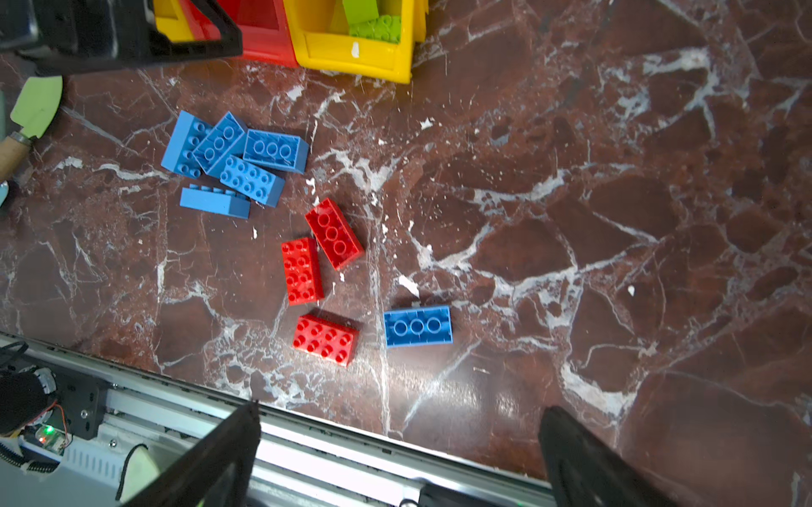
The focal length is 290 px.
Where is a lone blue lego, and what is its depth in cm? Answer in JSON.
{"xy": [418, 326], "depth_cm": 27.8}
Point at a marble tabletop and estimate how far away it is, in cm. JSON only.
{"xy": [615, 220], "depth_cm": 26.2}
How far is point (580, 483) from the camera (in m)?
0.076
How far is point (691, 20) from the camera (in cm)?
25.3
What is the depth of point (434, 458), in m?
0.293
